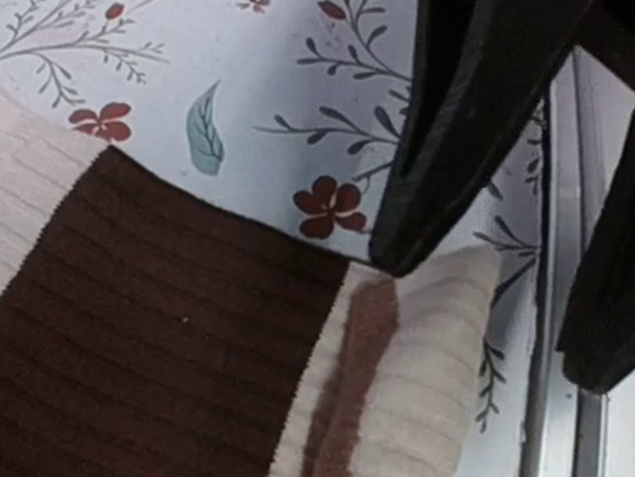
1. What depth would a depth sensor at the camera report for the socks at x=135, y=369, in mm? A rough figure will do.
106 millimetres
2. which is deeper the spot at x=348, y=347 or the spot at x=141, y=12
the spot at x=141, y=12
3. Estimate the distance that separates the socks at x=135, y=369 and the spot at x=31, y=295. Use mm. A rough figure will do.
28 millimetres
4. Please tell me whether the spot at x=31, y=295 or the spot at x=345, y=10 is farther from the camera.
the spot at x=345, y=10
5. Distance of the spot at x=493, y=27 from the lens, in mm? A rough figure will do.
72 millimetres
6. Can you estimate how far the spot at x=230, y=452 is from the spot at x=348, y=347, in mm? A rough figure will do.
31 millimetres
7. How do the spot at x=389, y=132 and the spot at x=230, y=452 compare, which is closer to the camera?
the spot at x=230, y=452
